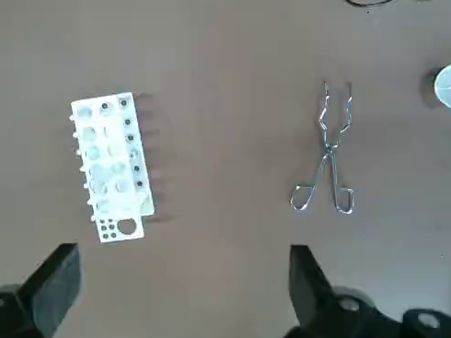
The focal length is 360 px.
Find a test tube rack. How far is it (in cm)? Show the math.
Pixel: (113, 169)
Edge pixels: (100, 97), (127, 240)
Size in the image = √((127 - 100)² + (240 - 97)²) = 146 px
Actual size ≈ 22.1 cm
Distance from the camera = focal length × actual size / size in the image = 360 × 22.1 / 146 = 54.5 cm
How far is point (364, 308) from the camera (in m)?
0.094
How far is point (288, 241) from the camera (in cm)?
64.7
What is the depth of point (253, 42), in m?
0.587
